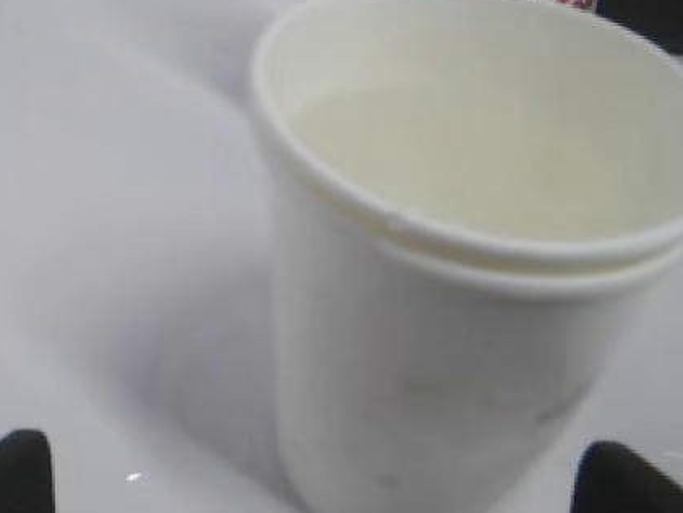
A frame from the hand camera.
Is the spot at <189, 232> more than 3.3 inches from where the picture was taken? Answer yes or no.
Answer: Yes.
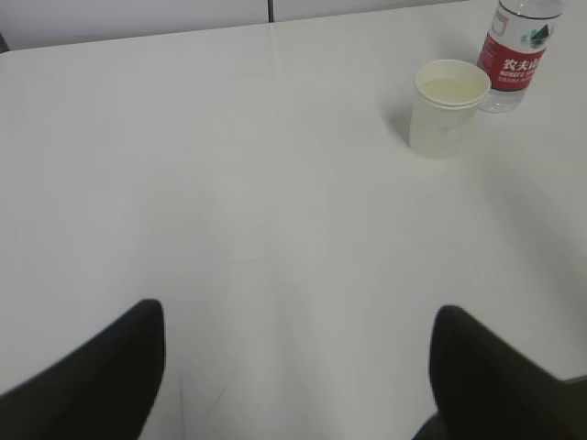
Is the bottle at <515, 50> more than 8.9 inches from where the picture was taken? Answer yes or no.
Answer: Yes.
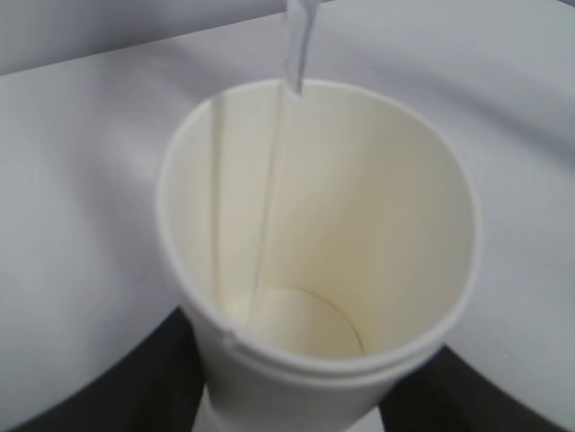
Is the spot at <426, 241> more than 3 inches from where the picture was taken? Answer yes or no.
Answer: Yes.
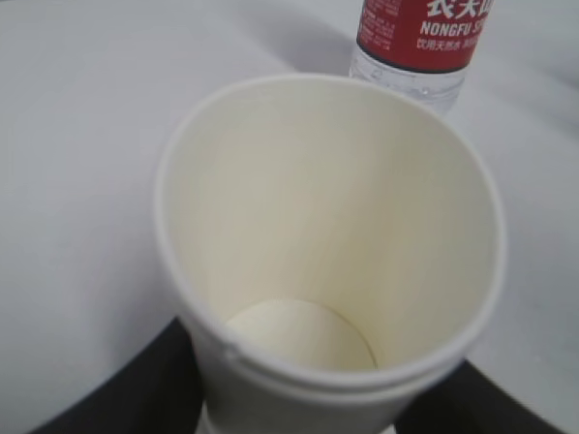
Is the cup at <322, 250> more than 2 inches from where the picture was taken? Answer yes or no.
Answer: Yes.
